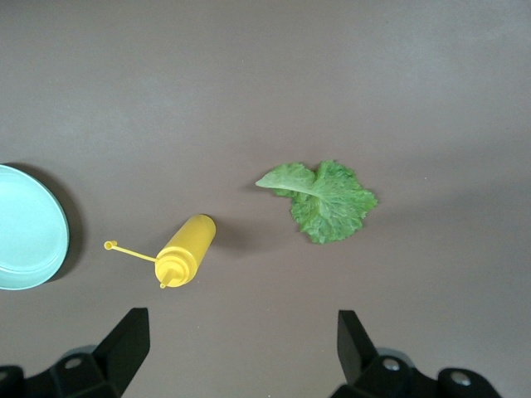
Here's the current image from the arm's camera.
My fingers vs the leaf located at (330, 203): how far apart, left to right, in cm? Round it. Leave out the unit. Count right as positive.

10

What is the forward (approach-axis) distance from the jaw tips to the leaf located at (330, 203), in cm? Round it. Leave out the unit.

30

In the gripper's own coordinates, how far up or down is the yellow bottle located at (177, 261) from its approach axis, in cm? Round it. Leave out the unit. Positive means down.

3

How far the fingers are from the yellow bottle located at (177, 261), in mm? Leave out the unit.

206

